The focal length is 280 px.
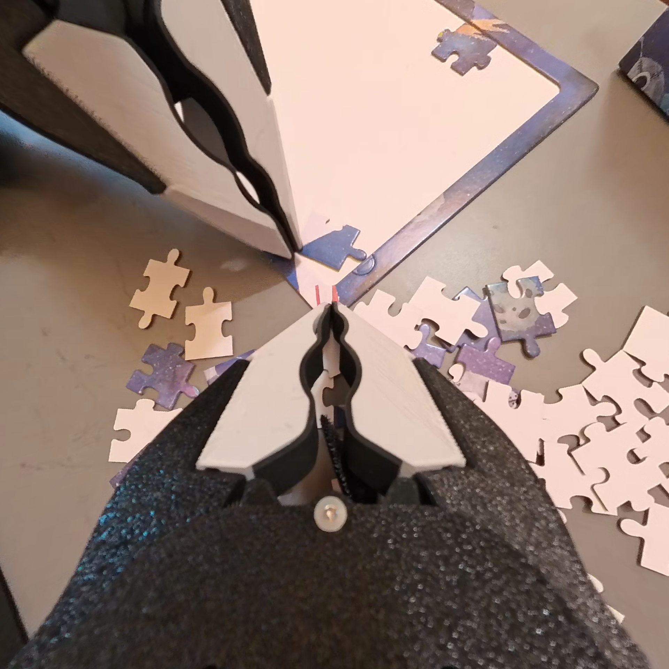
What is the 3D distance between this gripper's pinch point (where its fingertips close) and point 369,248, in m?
0.041

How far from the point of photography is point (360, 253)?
16.1 cm

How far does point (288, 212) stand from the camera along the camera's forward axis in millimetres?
135

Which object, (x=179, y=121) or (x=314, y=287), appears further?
(x=314, y=287)

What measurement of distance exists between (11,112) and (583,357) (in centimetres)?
23.3

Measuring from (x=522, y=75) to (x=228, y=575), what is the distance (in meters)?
0.272

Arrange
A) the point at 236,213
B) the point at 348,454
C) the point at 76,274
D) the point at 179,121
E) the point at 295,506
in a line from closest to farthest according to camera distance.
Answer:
1. the point at 295,506
2. the point at 348,454
3. the point at 179,121
4. the point at 236,213
5. the point at 76,274

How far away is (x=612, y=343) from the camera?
0.142m

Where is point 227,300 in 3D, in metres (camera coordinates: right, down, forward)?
(-0.062, -0.020, 0.163)

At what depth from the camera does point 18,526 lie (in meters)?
0.148

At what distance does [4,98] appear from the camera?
7.2cm

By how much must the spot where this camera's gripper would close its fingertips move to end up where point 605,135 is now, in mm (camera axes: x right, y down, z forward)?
(158, -100, 10)

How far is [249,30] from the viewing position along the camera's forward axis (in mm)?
103

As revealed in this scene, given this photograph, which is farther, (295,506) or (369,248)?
(369,248)

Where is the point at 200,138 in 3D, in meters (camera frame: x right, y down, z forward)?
(-0.064, -0.094, 0.134)

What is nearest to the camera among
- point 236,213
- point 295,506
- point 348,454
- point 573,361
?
point 295,506

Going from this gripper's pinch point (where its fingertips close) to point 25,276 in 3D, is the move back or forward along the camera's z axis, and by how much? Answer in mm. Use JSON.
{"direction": "forward", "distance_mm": 25}

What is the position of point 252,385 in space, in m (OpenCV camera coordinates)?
(-0.025, 0.016, 0.085)

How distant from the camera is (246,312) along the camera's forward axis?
16.1 centimetres

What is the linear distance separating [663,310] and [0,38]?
0.873 feet

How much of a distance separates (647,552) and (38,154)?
412 millimetres

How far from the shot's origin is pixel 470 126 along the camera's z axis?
0.171 meters

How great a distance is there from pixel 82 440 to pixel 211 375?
0.260 ft

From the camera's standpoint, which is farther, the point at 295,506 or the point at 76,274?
the point at 76,274

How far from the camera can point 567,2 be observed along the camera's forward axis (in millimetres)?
181

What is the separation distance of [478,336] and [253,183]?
13.2 cm

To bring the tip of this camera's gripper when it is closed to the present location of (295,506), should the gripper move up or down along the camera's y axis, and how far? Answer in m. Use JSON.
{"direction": "down", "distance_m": 0.047}
